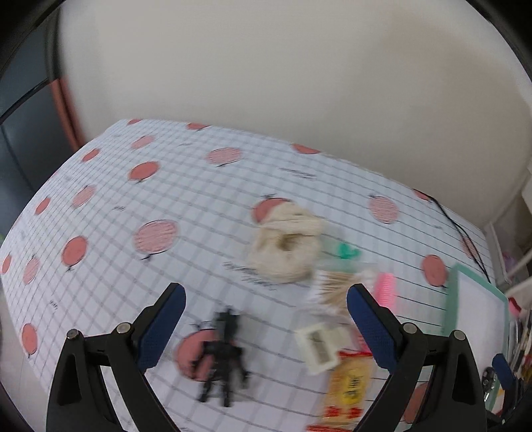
<question>Looking at the cream scrunchie, how wide is it? Answer in centimetres. No need to be exact. Just the number.</question>
<answer>8</answer>
